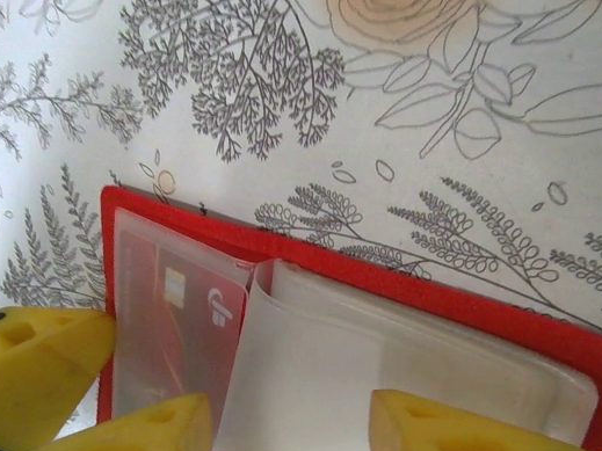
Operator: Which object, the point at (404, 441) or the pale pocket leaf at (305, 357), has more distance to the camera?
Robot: The pale pocket leaf at (305, 357), I'd say.
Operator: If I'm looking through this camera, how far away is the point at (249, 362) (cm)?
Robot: It's roughly 12.8 cm from the lens.
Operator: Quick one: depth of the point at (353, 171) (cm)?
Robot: About 10.8 cm from the camera.
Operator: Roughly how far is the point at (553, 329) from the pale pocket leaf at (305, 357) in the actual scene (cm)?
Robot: roughly 5.9 cm
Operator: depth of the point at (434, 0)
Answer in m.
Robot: Roughly 0.093 m.
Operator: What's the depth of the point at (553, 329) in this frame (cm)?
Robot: Looks like 9.0 cm.
